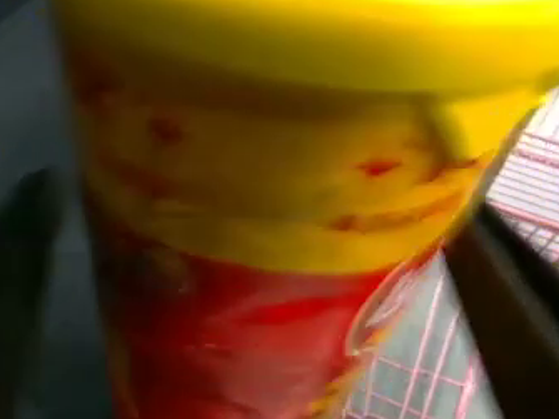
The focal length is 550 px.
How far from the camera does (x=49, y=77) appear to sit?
355 millimetres

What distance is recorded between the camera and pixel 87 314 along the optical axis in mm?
242

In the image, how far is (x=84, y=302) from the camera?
0.804 feet

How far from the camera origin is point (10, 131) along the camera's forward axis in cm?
31.3

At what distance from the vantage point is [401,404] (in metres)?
1.19

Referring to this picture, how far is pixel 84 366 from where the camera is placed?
0.23 meters

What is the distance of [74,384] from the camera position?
219mm

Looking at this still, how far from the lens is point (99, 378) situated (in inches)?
8.83
